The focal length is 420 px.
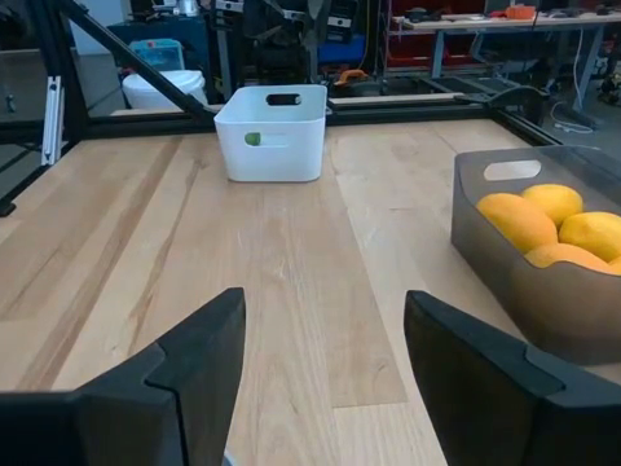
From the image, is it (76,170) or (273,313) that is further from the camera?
(76,170)

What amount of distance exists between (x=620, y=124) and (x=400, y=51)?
6.283ft

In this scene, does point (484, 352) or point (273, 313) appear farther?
point (273, 313)

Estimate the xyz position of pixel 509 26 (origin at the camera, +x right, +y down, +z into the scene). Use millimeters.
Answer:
(1490, -1554, 3220)

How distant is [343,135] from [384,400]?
51.5 centimetres

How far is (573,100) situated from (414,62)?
1.495 metres

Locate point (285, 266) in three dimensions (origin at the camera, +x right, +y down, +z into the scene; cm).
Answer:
(-2.4, 3.1, 38.9)

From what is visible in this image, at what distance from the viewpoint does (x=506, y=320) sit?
32.8 cm

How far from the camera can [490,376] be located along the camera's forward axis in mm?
70

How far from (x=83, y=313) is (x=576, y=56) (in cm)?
448.0

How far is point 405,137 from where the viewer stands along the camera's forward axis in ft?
2.270

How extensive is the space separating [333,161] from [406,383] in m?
0.391

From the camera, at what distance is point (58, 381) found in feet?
0.909

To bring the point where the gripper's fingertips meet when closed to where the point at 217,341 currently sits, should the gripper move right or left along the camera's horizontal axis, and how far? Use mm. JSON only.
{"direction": "left", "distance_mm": 22}

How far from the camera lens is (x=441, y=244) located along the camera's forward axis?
0.419 meters

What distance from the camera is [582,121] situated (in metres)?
3.668

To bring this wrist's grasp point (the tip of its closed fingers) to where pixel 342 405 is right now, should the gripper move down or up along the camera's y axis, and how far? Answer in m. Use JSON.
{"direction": "down", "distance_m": 0.090}

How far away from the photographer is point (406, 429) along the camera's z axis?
25.1 centimetres

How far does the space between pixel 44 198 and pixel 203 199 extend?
213 millimetres

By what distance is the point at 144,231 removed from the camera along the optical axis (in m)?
0.447

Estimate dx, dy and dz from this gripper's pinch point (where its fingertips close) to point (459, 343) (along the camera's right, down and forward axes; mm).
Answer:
(23, 1, -30)

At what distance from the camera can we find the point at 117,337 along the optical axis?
312 millimetres

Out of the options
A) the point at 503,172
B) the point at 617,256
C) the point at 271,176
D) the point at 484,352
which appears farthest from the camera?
the point at 271,176

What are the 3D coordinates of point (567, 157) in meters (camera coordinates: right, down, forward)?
(0.245, -0.072, 0.411)

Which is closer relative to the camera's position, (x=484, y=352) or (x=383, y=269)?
(x=484, y=352)

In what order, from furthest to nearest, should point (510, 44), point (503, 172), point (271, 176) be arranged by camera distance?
point (510, 44), point (271, 176), point (503, 172)

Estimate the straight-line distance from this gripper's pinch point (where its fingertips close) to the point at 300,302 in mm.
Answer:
241
